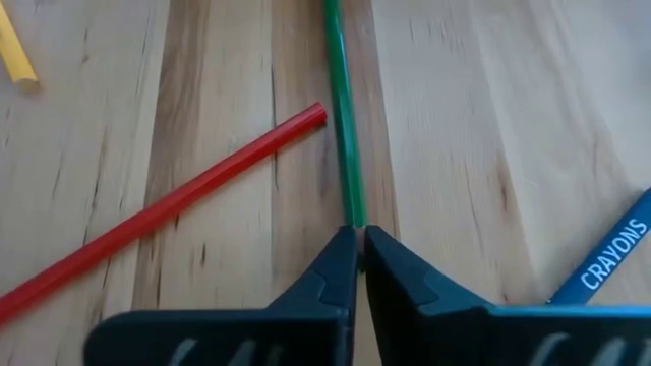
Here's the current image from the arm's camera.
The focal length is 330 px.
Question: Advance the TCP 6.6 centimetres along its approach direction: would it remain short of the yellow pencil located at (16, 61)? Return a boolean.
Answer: false

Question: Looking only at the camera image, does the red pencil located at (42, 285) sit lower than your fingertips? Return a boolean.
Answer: true

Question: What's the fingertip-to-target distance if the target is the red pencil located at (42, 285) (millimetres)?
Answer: 102

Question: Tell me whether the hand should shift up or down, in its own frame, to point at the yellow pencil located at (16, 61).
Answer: up

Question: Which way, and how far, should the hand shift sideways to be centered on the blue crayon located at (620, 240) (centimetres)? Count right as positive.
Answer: 8.4

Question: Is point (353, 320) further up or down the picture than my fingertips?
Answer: down

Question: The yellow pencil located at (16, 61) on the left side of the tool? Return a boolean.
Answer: true

